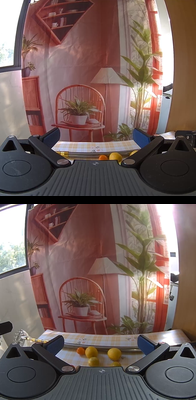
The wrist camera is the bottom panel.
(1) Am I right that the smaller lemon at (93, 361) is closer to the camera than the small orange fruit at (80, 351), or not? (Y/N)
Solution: Y
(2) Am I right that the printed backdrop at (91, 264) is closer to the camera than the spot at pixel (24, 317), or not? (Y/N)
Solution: Y
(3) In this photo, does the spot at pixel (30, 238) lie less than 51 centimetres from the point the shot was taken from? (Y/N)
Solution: N
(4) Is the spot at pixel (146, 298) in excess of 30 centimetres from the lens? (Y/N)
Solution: Y
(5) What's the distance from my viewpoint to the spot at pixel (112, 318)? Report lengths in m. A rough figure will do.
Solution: Measured from the camera, the spot at pixel (112, 318) is 0.91 metres away.
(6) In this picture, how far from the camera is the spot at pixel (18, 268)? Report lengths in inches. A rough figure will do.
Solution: The z-distance from the camera to the spot at pixel (18, 268) is 45 inches.
